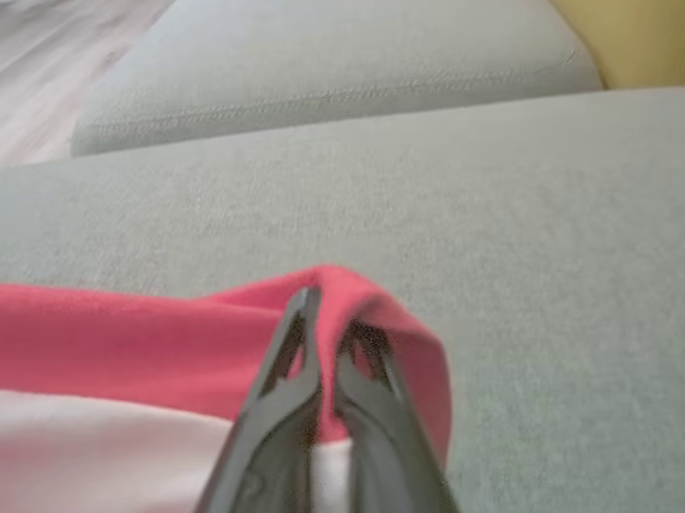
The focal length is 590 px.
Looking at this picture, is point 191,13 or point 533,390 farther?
point 191,13

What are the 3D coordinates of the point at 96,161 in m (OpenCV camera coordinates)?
(-0.177, -0.069, 0.419)

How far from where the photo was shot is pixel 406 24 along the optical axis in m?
0.622

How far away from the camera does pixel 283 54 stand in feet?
2.005

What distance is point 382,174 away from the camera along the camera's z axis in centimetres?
33.8

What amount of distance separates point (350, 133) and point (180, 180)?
0.382 ft

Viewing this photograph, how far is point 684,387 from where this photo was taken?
0.661 feet

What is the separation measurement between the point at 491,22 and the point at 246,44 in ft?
0.854

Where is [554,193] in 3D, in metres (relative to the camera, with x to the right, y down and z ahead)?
(0.106, -0.032, 0.301)

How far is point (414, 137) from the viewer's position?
374mm

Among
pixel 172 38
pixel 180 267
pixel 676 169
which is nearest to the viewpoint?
pixel 180 267

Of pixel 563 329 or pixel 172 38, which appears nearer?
pixel 563 329

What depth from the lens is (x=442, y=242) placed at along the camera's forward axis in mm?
275

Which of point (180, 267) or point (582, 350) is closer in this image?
point (582, 350)

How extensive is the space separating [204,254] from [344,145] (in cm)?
13.4

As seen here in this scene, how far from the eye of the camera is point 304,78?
0.583 metres

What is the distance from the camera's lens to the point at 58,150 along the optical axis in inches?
55.54

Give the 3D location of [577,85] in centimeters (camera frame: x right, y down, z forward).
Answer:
(22.3, -16.3, 56.9)

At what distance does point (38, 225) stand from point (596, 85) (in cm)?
50.8

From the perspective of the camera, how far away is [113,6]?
8.656ft

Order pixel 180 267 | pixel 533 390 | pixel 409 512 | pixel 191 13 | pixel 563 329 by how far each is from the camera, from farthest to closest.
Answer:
pixel 191 13 → pixel 180 267 → pixel 563 329 → pixel 533 390 → pixel 409 512

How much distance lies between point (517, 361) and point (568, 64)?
17.53 inches

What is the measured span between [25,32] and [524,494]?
2.913 metres
